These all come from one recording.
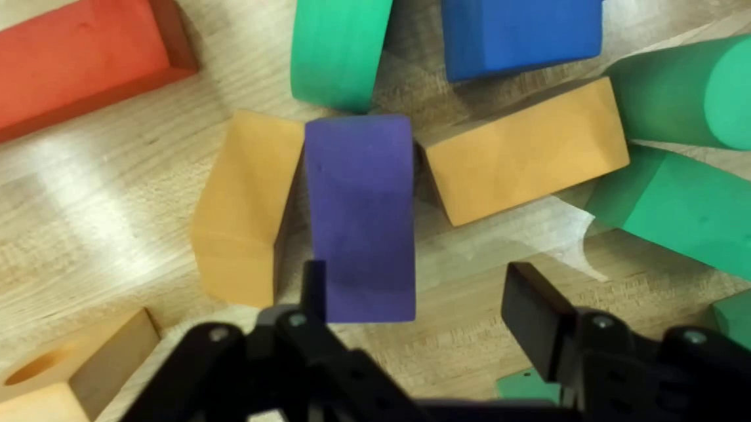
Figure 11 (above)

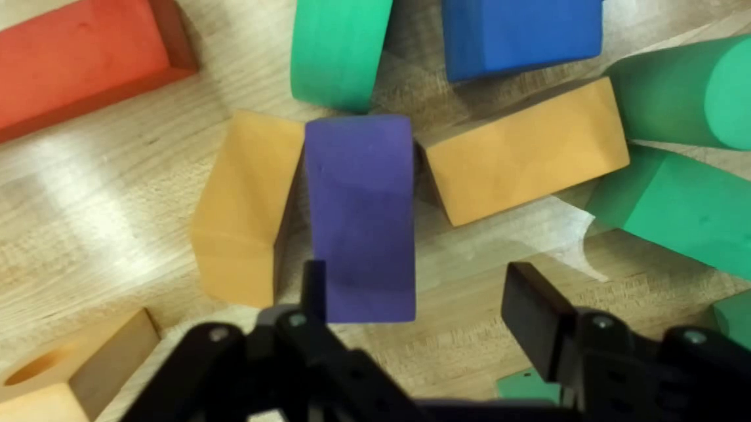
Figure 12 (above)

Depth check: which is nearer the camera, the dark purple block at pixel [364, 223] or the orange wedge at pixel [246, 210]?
the dark purple block
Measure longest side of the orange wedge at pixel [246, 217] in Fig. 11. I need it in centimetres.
9.9 cm
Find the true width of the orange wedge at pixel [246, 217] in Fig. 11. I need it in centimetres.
3.9 cm
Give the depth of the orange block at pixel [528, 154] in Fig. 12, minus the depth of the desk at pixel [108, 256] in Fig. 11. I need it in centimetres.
-6.7 cm
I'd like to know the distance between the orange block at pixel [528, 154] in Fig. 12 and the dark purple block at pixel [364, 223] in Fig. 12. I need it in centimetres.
7.8 cm
